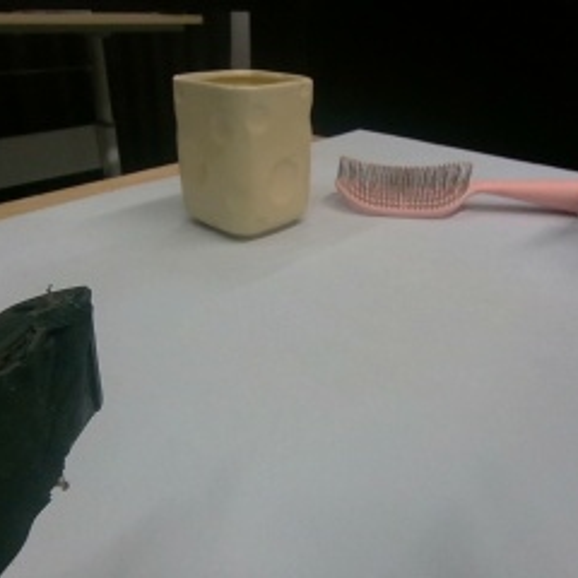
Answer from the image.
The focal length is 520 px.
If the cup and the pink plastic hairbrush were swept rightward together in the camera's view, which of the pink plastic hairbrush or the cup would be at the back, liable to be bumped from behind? the cup
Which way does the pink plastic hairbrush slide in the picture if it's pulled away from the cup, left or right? right
